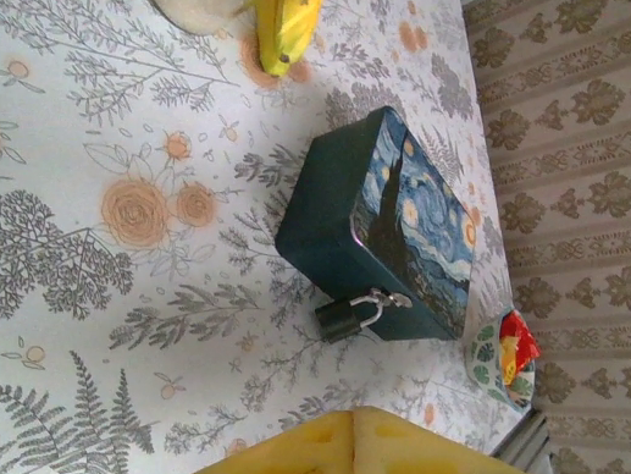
The patterned bowl @ column 485, row 352 is at a depth of 52.7 centimeters.
Taking pixel column 7, row 384 as the reference, pixel column 143, row 321 is farther away by 5.4 centimeters.
Between pixel column 10, row 86 and the blue starry-night tin box @ column 402, row 226, the nearer to the camera turns out to be pixel column 10, row 86.
The camera sees the small dark padlock @ column 347, row 319 at a depth of 36.6 centimeters.
Along the camera's viewing axis, pixel column 72, row 469 is 23.1 centimeters out.
